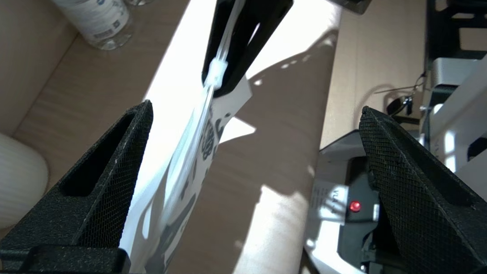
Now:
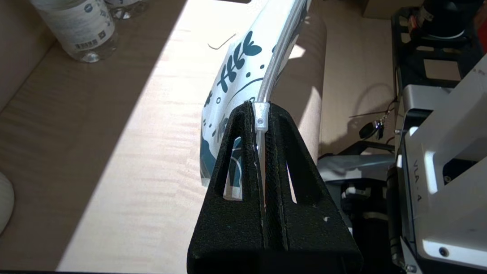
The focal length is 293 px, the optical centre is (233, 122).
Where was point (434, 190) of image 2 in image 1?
[453, 170]
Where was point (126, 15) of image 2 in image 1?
[141, 2]
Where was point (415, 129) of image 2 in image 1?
[440, 106]
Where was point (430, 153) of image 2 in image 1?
[451, 133]
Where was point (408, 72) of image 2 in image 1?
[440, 44]
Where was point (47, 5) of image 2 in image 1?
[64, 1]
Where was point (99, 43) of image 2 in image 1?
[115, 32]
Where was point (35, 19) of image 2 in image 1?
[59, 12]
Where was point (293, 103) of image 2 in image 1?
[297, 84]
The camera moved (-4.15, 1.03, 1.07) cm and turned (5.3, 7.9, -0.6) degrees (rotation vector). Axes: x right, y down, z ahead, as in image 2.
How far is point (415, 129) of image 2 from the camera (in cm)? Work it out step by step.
Match in image 1: (440, 106)
Lens distortion: small
Corrected for the turn = (440, 106) rotated by (-5.3, -7.9, 0.6) degrees = (384, 135)
Disparity in x = 384 - 415 = -31 px
Pixels from centre = 384 - 233 = 151 px
Depth = (focal length × move right - pixels from centre × move ahead) / disparity = (293 × (-4.15) - 151 × 1.07) / (-31) = (-1215.95 - 161.57) / (-31) = -1377.52 / (-31) = 44.4 cm
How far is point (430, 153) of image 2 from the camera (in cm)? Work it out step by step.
Match in image 1: (451, 133)
Lens distortion: small
Corrected for the turn = (451, 133) rotated by (-5.3, -7.9, 0.6) degrees = (395, 160)
Disparity in x = 395 - 430 = -35 px
Pixels from centre = 395 - 233 = 162 px
Depth = (focal length × move right - pixels from centre × move ahead) / disparity = (293 × (-4.15) - 162 × 1.07) / (-35) = (-1215.95 - 173.34) / (-35) = -1389.29 / (-35) = 39.7 cm
